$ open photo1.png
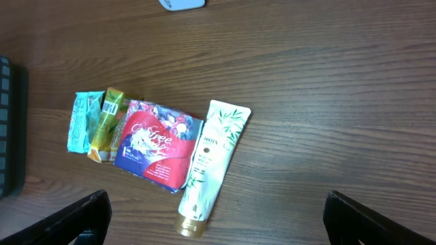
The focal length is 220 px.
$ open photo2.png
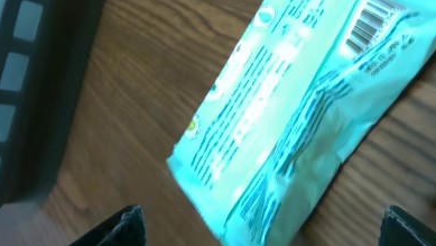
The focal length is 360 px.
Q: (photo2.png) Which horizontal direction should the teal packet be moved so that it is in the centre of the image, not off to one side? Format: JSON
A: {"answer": "left"}
